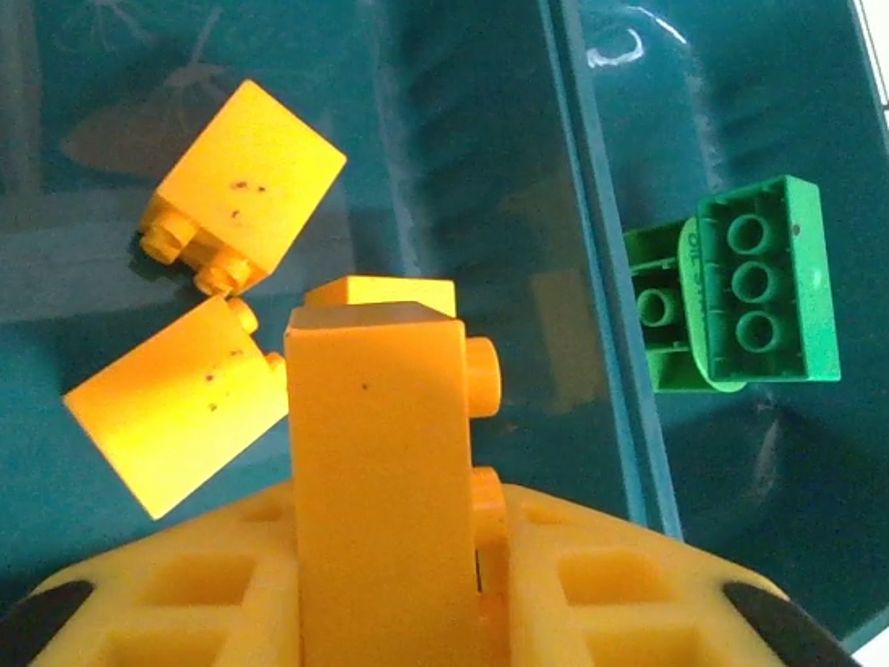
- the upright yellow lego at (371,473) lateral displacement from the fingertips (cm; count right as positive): -0.3
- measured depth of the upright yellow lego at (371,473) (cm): 6.7
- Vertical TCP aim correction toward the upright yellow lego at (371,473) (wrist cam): up
